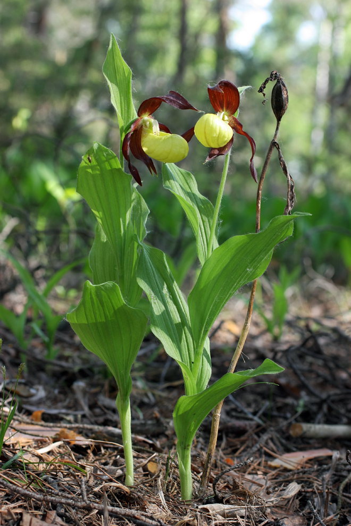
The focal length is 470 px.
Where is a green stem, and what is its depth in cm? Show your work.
Location: (218, 204)
Endpoints: (207, 258), (230, 150)
Size in pixels = √((230 - 207)² + (258 - 150)²) = 110 px
Physical size ≈ 7.5 cm
Depth = focal length × physical size / size in pixels = 470 × 7.5 / 110 = 32.0 cm
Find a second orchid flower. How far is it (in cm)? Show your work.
Location: (223, 122)
Endpoints: (218, 82), (256, 181)
Size in pixels = √((256 - 218)² + (181 - 82)²) = 106 px
Physical size ≈ 6.9 cm
Depth = focal length × physical size / size in pixels = 470 × 6.9 / 106 = 30.6 cm
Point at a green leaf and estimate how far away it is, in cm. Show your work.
Location: (113, 219)
Endpoints: (99, 144), (131, 305)
Size in pixels = √((131 - 99)² + (305 - 144)²) = 164 px
Physical size ≈ 11.3 cm
Depth = focal length × physical size / size in pixels = 470 × 11.3 / 164 = 32.4 cm
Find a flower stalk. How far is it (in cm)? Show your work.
Location: (216, 415)
Endpoints: (203, 495), (280, 77)
Size in pixels = √((280 - 203)² + (495 - 77)²) = 425 px
Physical size ≈ 29.6 cm
Depth = focal length × physical size / size in pixels = 470 × 29.6 / 425 = 32.7 cm
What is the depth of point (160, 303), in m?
0.324
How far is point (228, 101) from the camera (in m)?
0.314
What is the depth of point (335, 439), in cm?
44.4
